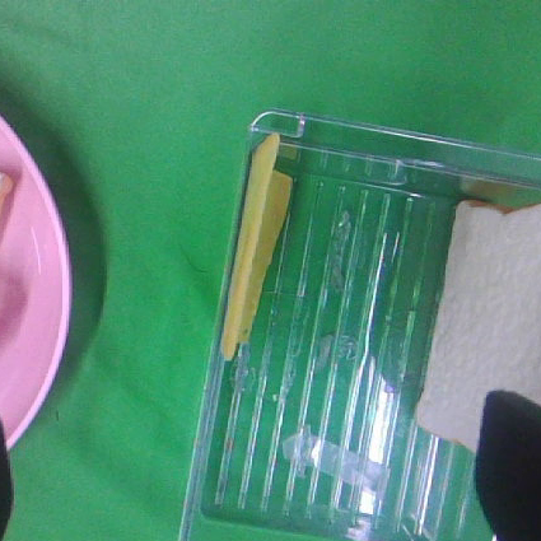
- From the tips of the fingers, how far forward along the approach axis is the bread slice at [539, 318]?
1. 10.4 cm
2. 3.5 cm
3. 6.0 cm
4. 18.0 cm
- 1.
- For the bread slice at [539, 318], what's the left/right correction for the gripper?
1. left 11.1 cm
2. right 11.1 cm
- 2.
